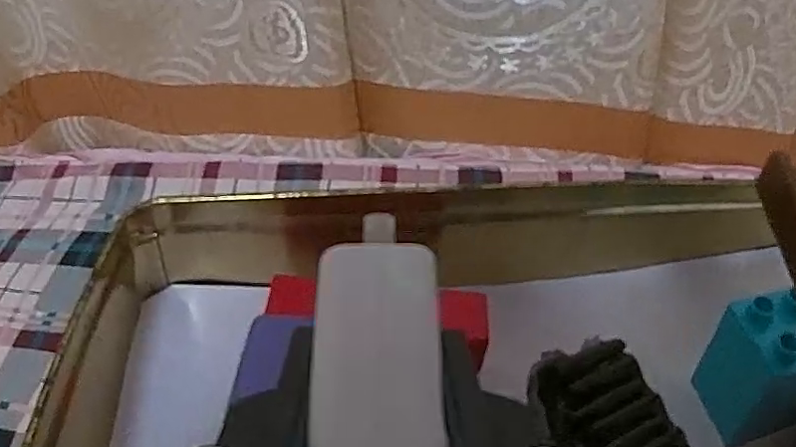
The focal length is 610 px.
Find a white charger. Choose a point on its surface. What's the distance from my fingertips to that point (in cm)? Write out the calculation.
Where the fingertips would meet: at (377, 354), depth ≈ 13.1 cm
White charger: at (379, 391), depth ≈ 9.0 cm
Forward = object depth − fingertip depth = 9.0 − 13.1 = -4.1 cm
Right of the fingertips ≈ 0.0 cm
Down from the fingertips ≈ -0.5 cm
Distance = √(forward² + right² + down²) = √((-4.1)² + 0.0² + (-0.5)²) = 4.1 cm
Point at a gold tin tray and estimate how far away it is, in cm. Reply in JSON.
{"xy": [101, 300], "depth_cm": 16.4}
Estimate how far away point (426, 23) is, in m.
0.28
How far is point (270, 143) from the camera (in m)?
0.30
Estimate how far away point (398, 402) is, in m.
0.09
